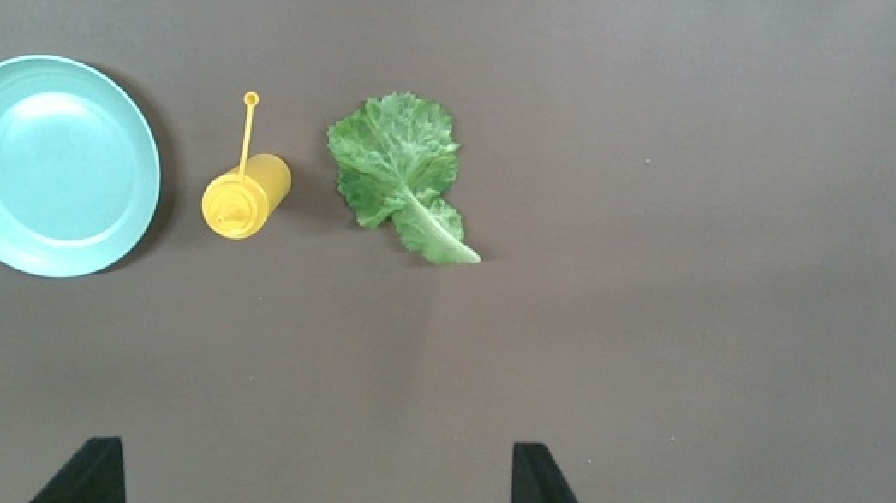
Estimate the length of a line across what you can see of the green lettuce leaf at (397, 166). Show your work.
Physical size ≈ 14.0 cm
Opposite edges: (384, 97), (414, 250)
Size in pixels = sqrt((414 - 384)^2 + (250 - 97)^2) = 156 px
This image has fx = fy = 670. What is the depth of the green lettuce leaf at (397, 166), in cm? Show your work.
Distance from the camera = focal length * physical size / size in pixels = 670 * 14.0 / 156 = 60.1 cm
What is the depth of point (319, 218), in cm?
62.0
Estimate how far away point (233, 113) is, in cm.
60.2
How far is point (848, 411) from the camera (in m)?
0.653
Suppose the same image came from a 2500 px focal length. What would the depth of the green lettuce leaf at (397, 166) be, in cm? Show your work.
Distance from the camera = focal length * physical size / size in pixels = 2500 * 14.0 / 156 = 224.4 cm
